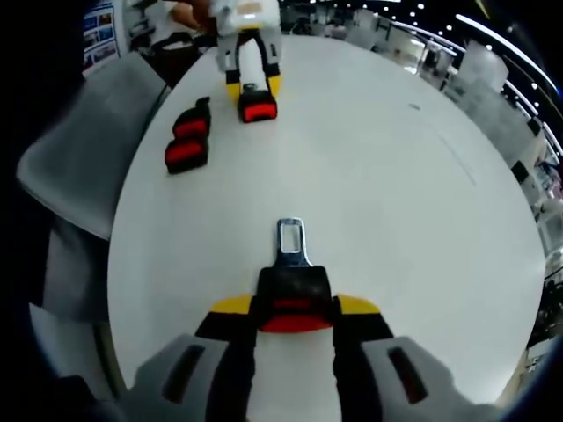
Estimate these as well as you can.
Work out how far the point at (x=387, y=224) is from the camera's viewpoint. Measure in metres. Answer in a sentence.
The point at (x=387, y=224) lies at roughly 0.170 m from the camera.

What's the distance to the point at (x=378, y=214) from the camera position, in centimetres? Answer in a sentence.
The depth of the point at (x=378, y=214) is 17.5 cm.

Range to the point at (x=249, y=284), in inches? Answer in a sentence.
Along the camera's viewing axis, the point at (x=249, y=284) is 5.5 in out.

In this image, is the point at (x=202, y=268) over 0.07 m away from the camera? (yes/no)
yes

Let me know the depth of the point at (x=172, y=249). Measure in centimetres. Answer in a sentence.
Looking through the camera, the point at (x=172, y=249) is about 14.8 cm away.

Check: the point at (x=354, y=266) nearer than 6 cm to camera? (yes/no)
no

